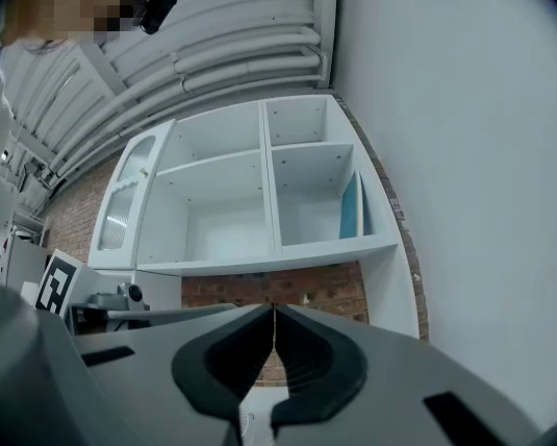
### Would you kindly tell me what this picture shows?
It shows a wide-angle view over a grey gripper with black fingers, looking towards a mostly empty white shelf unit with an open door and a blue item standing inside, with white pipes overhead.

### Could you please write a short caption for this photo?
A gripper's view of a white cabinet with an open door.

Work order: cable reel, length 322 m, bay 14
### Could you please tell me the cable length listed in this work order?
322 m

### How much distance separates the camera from the book at (350, 206)?
45.1 centimeters

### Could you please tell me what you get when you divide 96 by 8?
Dividing 96 by 8 gives 12.

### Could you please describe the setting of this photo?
It is an indoor space with a brick wall, a plain pale wall and exposed white pipes overhead.

